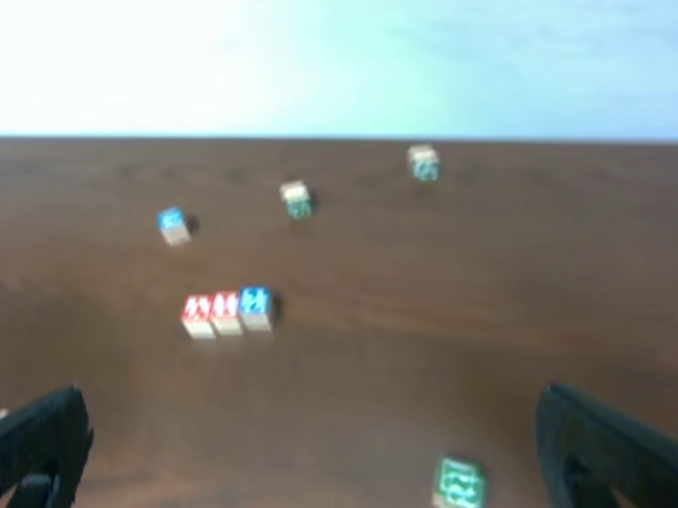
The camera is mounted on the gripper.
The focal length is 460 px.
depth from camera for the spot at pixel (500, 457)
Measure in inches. about 15.2 inches
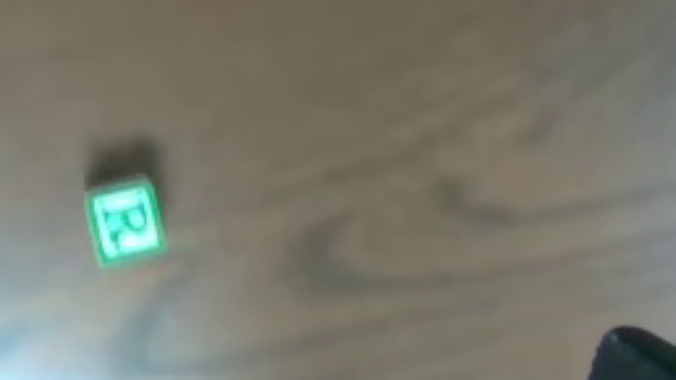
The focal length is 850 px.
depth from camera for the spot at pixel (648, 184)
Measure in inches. about 18.5 inches
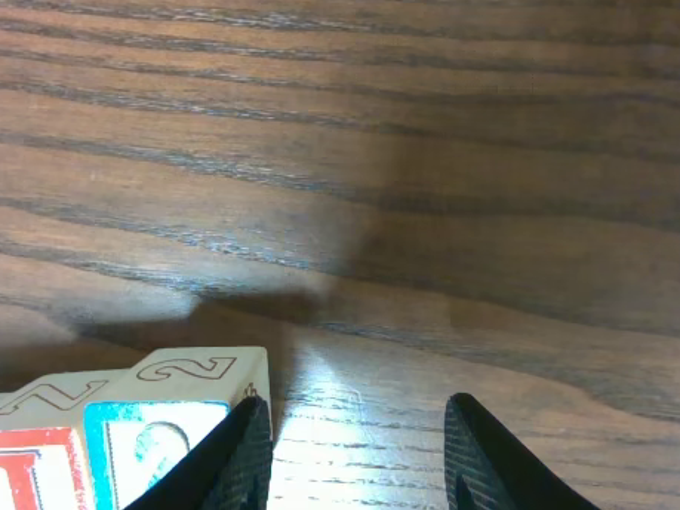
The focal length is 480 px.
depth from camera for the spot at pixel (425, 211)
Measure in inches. about 4.4 inches
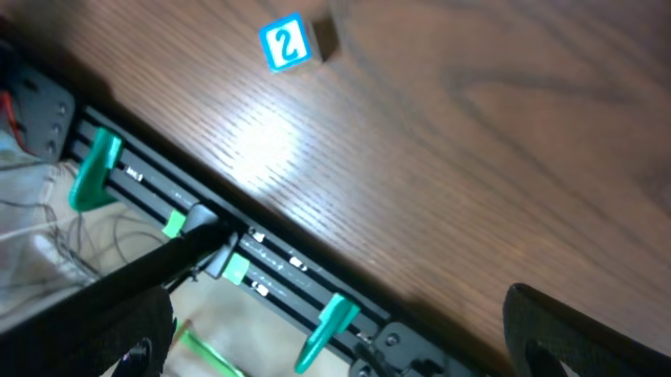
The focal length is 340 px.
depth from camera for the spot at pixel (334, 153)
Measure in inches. about 10.2 inches
